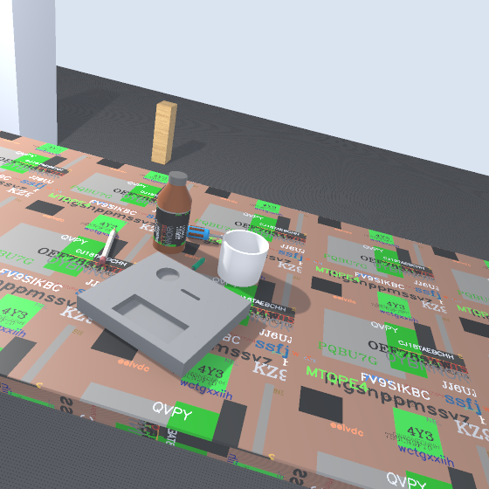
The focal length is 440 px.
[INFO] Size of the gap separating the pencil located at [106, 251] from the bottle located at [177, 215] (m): 0.065 m
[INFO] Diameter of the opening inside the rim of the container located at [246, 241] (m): 0.069 m
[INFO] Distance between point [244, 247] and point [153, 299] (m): 0.209 m
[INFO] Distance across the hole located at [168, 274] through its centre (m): 0.035 m
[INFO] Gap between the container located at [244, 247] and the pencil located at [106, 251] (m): 0.179 m
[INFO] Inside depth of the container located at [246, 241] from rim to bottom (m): 0.058 m
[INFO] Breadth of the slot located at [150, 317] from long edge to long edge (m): 0.044 m
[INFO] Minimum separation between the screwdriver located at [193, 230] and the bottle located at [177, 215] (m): 0.013 m
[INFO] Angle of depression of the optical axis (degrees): 30°
